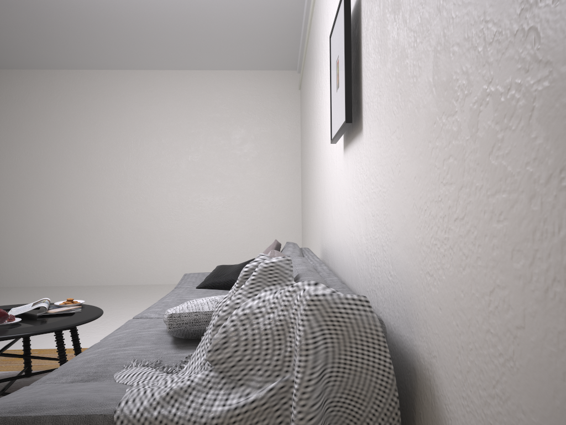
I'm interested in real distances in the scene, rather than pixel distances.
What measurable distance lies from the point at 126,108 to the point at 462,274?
723 cm

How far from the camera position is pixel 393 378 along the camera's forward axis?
121 centimetres

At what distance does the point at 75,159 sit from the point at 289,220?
331 centimetres

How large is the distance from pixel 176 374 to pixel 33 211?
6.75m

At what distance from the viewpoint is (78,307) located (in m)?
2.85

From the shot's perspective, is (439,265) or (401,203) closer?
(439,265)

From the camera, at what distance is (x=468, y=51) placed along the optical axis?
0.90 meters

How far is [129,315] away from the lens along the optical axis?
4.94 meters

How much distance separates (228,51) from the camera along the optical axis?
6.57 m

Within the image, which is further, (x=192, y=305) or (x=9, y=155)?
(x=9, y=155)

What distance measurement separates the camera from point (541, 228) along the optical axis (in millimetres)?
654

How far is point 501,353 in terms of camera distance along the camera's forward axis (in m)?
0.78

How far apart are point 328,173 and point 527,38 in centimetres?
272

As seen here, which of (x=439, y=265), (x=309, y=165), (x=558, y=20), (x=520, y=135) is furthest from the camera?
(x=309, y=165)

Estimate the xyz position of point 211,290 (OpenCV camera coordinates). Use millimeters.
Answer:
(-629, 536, 3377)

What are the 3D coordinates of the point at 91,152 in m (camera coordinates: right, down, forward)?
(-3.15, -0.90, 7.30)

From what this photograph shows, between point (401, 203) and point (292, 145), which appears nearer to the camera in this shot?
point (401, 203)

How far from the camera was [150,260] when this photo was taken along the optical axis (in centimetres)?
732

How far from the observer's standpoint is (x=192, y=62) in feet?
23.0

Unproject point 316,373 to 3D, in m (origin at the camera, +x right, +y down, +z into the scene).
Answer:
(0.03, 0.37, 1.14)

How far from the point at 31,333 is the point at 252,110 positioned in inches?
221

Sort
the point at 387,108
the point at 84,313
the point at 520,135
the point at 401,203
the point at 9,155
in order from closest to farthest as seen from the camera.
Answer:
the point at 520,135
the point at 401,203
the point at 387,108
the point at 84,313
the point at 9,155

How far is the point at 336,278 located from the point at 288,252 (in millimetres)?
1039
